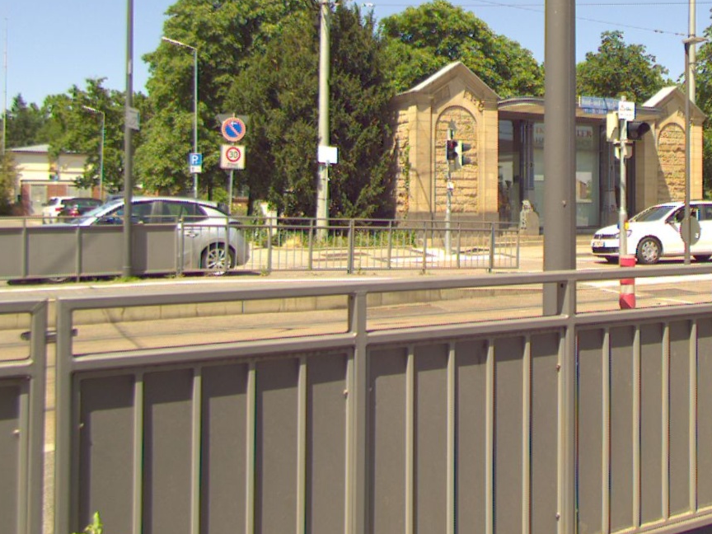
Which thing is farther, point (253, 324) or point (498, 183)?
point (498, 183)

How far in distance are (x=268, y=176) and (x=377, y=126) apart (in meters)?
3.94

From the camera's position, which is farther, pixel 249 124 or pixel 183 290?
pixel 249 124

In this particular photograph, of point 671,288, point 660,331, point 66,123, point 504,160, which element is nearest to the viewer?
point 660,331

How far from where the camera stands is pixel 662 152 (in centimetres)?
2787

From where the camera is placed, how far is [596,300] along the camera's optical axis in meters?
11.4

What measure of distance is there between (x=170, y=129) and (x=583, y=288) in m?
28.8

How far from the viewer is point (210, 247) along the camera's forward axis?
48.8 feet

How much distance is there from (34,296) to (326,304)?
3.58 metres

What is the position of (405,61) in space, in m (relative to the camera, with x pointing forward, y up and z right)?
(42.16, 10.44, 2.57)

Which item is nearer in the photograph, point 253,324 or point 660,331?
point 660,331

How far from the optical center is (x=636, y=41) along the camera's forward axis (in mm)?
38802

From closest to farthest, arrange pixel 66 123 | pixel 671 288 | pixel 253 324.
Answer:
1. pixel 253 324
2. pixel 671 288
3. pixel 66 123

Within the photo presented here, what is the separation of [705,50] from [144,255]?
95.2 feet

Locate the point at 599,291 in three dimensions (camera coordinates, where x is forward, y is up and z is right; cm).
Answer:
(1246, -38, 382)

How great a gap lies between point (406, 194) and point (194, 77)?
24255mm

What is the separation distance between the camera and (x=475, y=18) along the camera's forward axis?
43576 mm

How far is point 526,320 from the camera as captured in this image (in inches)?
380

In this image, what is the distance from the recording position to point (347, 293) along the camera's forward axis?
11.5 m

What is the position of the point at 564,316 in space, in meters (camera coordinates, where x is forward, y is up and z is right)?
(9.93, -0.59, 2.59)

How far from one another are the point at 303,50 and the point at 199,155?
14.5 metres

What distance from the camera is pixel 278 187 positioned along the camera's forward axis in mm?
24441

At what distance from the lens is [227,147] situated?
22.0m
